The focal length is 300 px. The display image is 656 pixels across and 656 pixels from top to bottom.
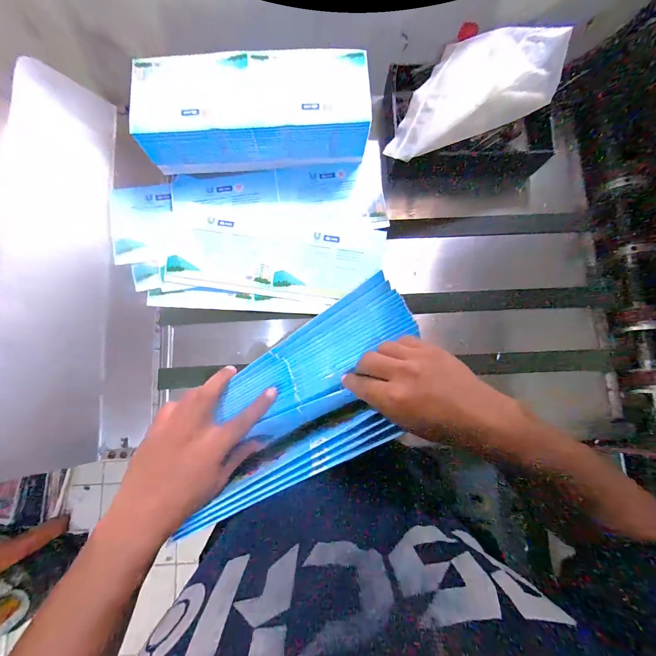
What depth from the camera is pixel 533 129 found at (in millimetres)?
442

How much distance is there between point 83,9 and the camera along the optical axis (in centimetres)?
54.3

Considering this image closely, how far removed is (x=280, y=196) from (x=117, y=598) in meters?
0.47

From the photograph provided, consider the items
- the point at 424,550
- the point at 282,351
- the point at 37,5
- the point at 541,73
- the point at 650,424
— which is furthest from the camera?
the point at 37,5

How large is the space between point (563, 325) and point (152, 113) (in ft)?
2.23

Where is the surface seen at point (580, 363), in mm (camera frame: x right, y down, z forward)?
(397, 55, 477)

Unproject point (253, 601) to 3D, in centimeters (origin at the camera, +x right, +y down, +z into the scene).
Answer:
(-4.7, 17.3, 19.2)

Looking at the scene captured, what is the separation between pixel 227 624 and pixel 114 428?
34.9cm

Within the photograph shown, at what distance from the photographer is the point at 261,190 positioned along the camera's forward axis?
452 mm

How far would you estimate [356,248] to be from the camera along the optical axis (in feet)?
1.44

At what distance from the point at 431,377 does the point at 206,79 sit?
463 mm

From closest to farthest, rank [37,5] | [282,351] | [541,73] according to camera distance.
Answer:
[282,351]
[541,73]
[37,5]

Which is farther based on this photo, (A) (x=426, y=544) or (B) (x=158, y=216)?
(B) (x=158, y=216)

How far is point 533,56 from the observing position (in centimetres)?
37.0

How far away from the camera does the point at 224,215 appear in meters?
0.44

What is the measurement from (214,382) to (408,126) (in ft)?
1.32

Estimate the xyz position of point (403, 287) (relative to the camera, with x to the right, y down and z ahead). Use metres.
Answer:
(0.114, -0.060, 0.456)

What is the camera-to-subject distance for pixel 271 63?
0.40 metres

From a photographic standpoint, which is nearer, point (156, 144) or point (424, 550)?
point (424, 550)

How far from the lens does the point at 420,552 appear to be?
212 millimetres

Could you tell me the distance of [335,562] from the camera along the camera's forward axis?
21.1 cm

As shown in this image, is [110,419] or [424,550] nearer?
[424,550]

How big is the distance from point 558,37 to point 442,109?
143mm
